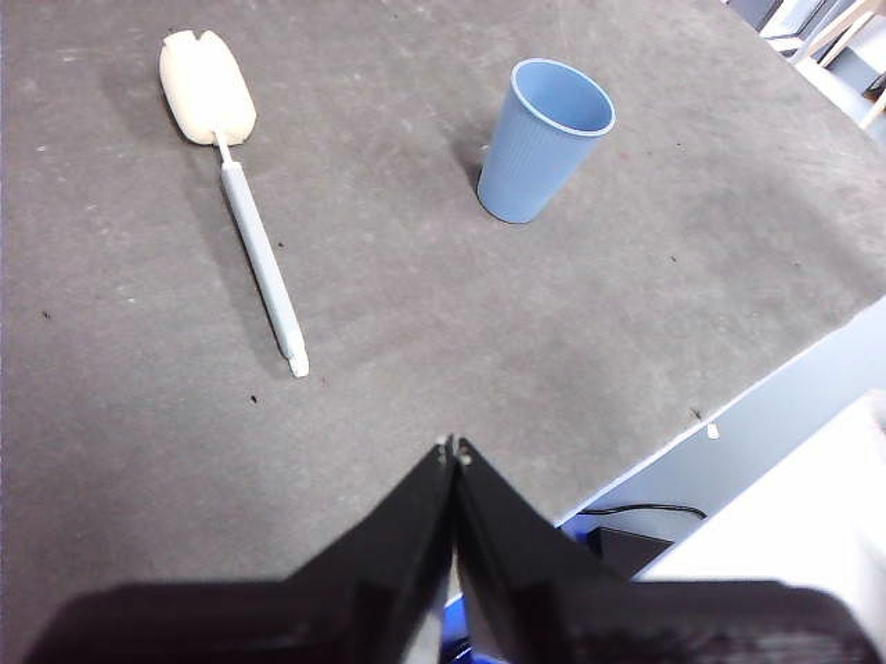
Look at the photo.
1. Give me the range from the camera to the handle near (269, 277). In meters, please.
Close to 0.395 meters.
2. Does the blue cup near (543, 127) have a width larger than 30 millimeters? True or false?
true
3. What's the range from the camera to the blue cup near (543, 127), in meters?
The depth is 0.434 meters.
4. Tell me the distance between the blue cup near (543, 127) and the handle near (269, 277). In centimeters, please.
Estimated: 21.1 centimeters.
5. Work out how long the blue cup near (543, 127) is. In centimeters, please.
Around 12.1 centimeters long.
